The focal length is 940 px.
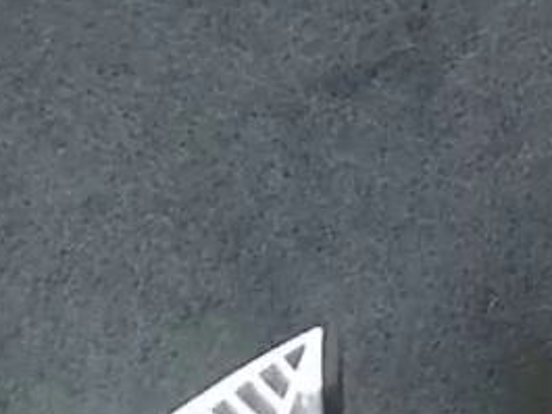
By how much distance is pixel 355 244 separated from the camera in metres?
0.171

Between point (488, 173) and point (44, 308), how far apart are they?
0.085m

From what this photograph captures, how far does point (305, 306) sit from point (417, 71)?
0.157 feet

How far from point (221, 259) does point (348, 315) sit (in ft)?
0.084

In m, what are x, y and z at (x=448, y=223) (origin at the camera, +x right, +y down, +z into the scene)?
(0.031, 0.003, 0.169)

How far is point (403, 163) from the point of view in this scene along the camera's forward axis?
17.1 centimetres

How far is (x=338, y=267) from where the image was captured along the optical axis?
0.171 m

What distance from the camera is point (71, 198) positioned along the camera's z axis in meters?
0.182

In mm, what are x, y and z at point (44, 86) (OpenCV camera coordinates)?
(-43, -23, 184)

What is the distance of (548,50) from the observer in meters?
0.168

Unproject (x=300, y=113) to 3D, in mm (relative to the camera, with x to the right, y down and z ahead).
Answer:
(5, -17, 175)

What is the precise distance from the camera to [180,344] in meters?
0.175

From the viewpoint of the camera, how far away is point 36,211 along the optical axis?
0.599 feet

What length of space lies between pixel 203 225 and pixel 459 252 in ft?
0.155

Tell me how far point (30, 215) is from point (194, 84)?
0.039 m

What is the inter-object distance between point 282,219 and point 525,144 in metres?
0.046

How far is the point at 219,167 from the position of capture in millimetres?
177

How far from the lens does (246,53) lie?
0.178 m
